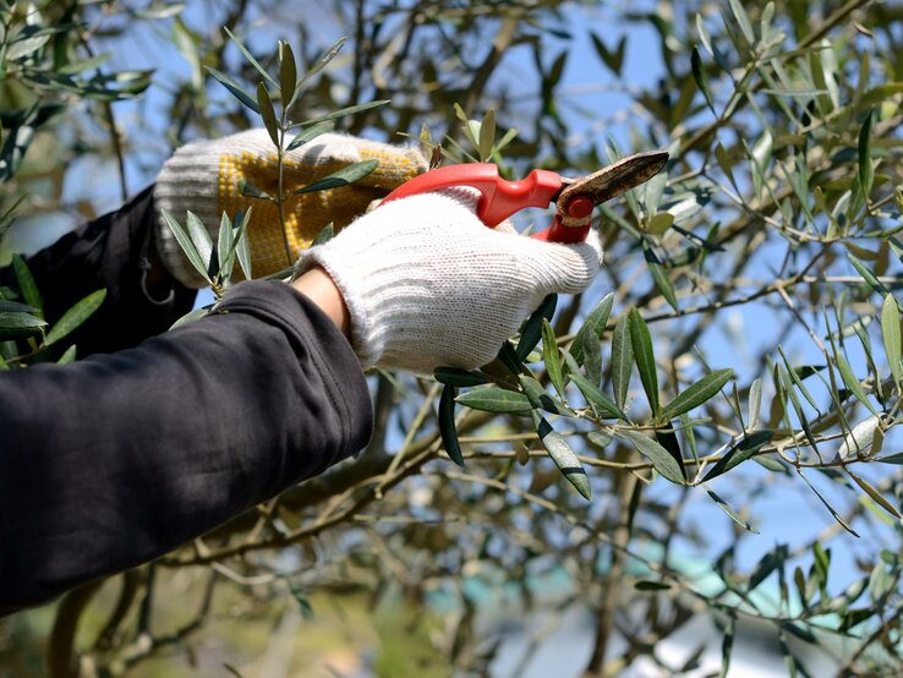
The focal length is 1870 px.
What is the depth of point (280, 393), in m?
0.948
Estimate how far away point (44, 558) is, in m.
0.881
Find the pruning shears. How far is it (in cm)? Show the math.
Pixel: (540, 192)
Edges: (383, 200), (660, 170)
Apparent size = √((660 − 383)² + (200 − 170)²) = 279 px
Physical size ≈ 16.4 cm
Distance from the camera = focal length × physical size / apparent size = 1870 × 16.4 / 279 = 109.9 cm
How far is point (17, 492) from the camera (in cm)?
87.1
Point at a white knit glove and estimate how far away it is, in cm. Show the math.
Pixel: (443, 282)
Edges: (301, 269), (597, 269)
Apparent size = 597 − 301 = 296 px
Physical size ≈ 16.8 cm
Distance from the camera = focal length × physical size / apparent size = 1870 × 16.8 / 296 = 106.1 cm
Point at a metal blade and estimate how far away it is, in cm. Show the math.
Pixel: (614, 179)
Edges: (556, 201), (667, 157)
Apparent size = √((667 − 556)² + (201 − 157)²) = 119 px
Physical size ≈ 6.9 cm
Distance from the camera = focal length × physical size / apparent size = 1870 × 6.9 / 119 = 108.4 cm
